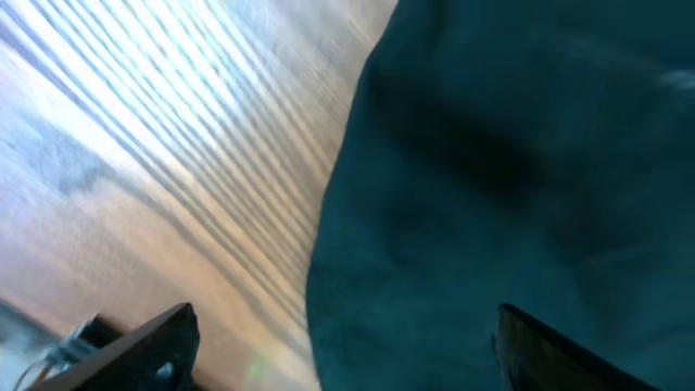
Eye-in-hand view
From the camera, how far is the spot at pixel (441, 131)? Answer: From the lens, the spot at pixel (441, 131) is about 155 millimetres away.
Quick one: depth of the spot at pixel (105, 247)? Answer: The spot at pixel (105, 247) has a depth from the camera of 221 millimetres.
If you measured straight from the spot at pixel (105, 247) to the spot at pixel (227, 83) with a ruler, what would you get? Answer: The actual distance between the spot at pixel (105, 247) and the spot at pixel (227, 83) is close to 145 millimetres.
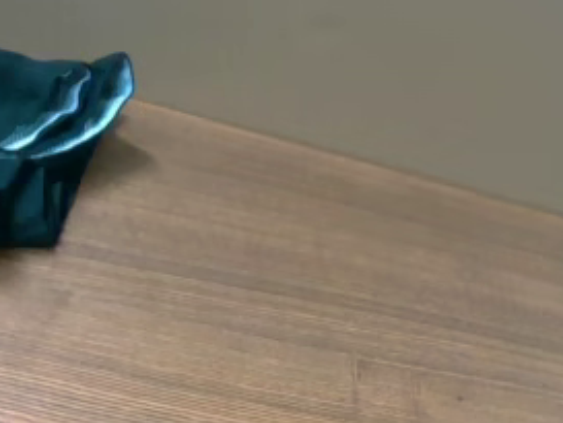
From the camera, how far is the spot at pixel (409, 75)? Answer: From the lens, the spot at pixel (409, 75) is about 586 millimetres away.
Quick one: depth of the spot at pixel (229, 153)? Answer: The spot at pixel (229, 153) has a depth from the camera of 573 millimetres.
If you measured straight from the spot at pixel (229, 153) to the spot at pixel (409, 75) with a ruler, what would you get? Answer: The actual distance between the spot at pixel (229, 153) and the spot at pixel (409, 75) is close to 172 millimetres.
